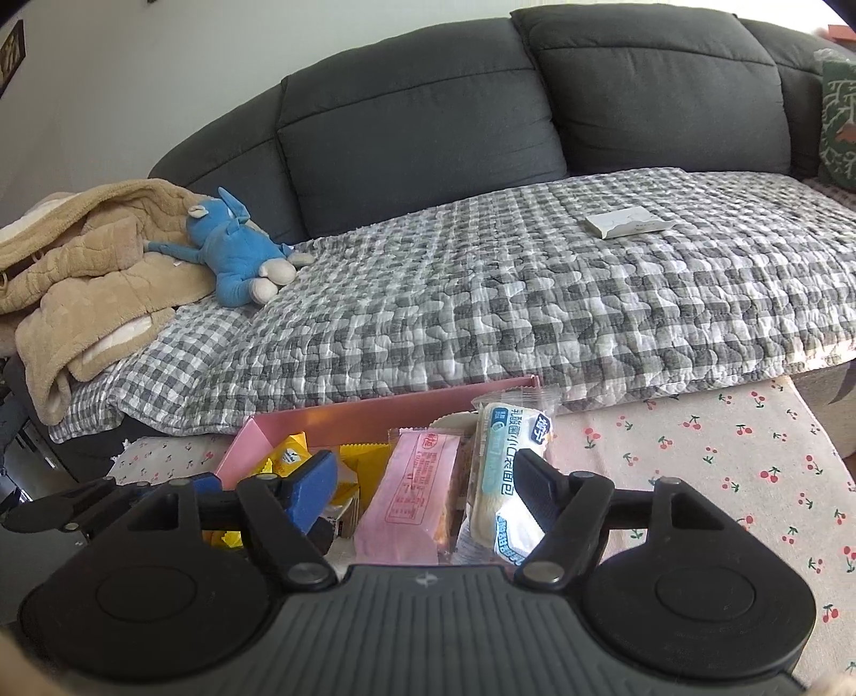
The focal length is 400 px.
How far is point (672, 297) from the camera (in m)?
0.269
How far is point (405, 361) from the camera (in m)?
0.336
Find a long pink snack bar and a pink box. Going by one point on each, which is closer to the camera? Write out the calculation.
Long pink snack bar: at (402, 528), depth ≈ 16.1 cm
Pink box: at (328, 426), depth ≈ 31.7 cm
Compare the depths: 16.1 < 31.7
Answer: long pink snack bar
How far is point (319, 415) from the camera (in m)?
0.314
